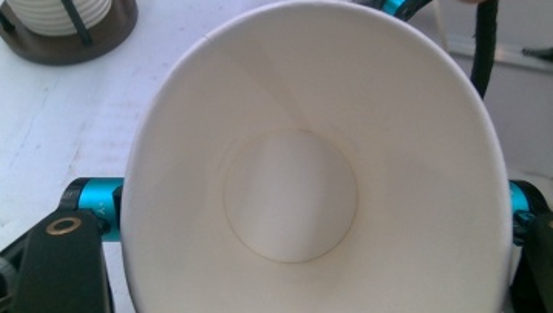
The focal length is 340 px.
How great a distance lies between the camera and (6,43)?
25.7 centimetres

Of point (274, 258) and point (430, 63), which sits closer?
point (430, 63)

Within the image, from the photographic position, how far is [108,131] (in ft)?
0.74

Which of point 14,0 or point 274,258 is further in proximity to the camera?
point 14,0

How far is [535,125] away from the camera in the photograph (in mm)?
1083

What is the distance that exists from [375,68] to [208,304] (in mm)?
74

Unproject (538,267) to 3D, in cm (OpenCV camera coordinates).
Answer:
(5.1, 2.1, 6.6)

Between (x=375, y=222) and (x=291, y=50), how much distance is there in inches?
2.29

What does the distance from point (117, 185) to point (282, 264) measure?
0.197ft

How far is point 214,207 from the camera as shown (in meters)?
0.11

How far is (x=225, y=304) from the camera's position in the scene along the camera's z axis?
0.285 feet

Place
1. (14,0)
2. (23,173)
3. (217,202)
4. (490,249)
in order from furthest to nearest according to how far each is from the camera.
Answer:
(14,0), (23,173), (217,202), (490,249)

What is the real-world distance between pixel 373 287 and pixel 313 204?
35 mm

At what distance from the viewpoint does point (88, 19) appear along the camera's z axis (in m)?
0.25

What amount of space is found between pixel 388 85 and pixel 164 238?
0.229ft

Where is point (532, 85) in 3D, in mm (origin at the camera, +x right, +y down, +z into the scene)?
(868, -241, 1160)

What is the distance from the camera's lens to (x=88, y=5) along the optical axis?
0.799 ft

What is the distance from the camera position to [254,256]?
0.367ft

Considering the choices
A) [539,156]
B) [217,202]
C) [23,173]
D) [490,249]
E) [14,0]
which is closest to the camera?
[490,249]

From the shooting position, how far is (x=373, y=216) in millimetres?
108

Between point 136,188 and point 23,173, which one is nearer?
point 136,188

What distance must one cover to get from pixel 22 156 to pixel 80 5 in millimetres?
116

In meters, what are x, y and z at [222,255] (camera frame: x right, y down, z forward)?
(-0.016, 0.029, 0.098)
